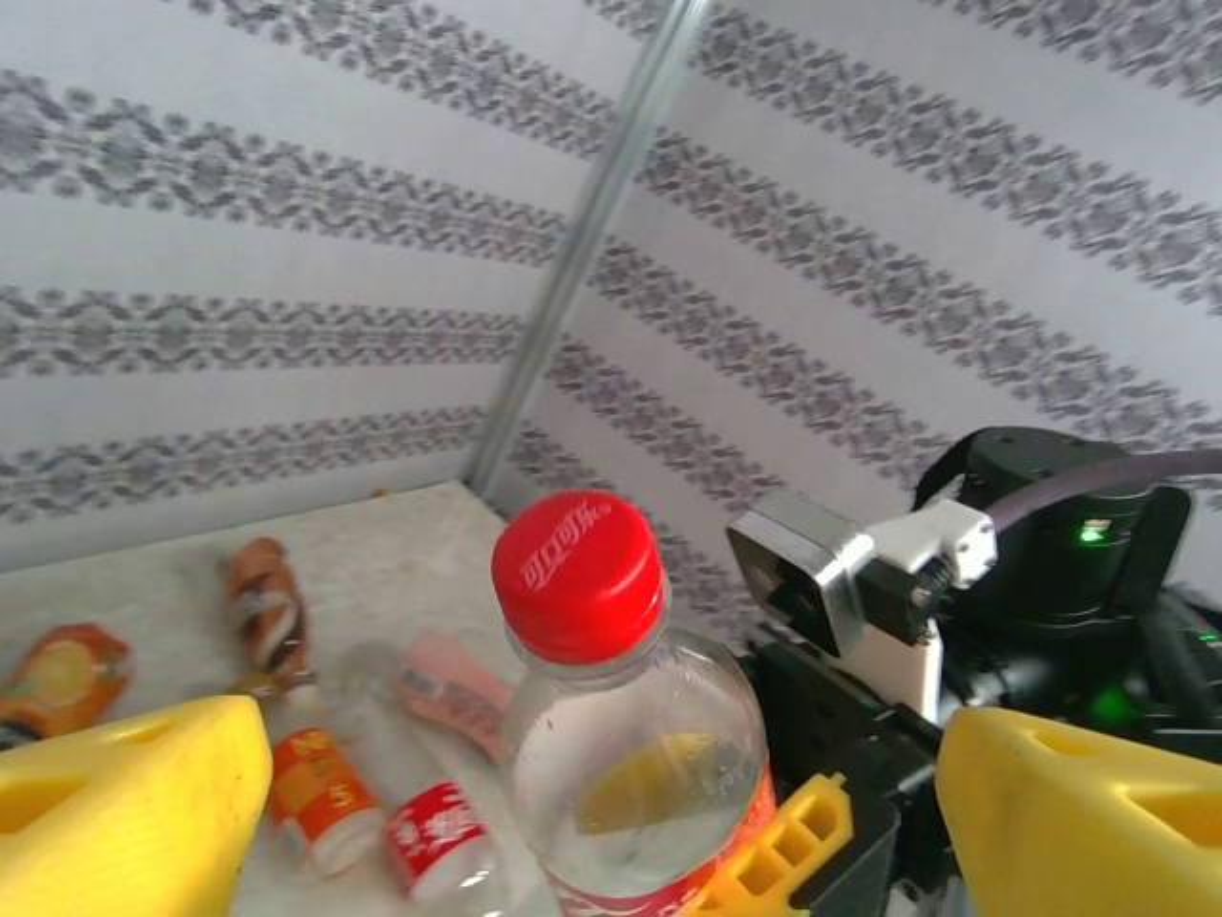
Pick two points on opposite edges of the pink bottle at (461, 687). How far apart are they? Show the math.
Real size ≈ 6.0 cm
Endpoints: (440, 724), (478, 661)
Size in the image = √((478 - 440)² + (724 - 661)²) = 74 px
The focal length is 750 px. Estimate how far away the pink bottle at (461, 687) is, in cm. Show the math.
Distance = focal length · real size / size in the image = 750 · 6.0 / 74 = 60.8 cm
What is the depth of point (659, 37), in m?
0.814
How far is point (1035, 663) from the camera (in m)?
0.270
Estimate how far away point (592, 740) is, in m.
0.166
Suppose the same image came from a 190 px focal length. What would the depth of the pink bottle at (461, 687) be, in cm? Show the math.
Distance = focal length · real size / size in the image = 190 · 6.0 / 74 = 15.4 cm
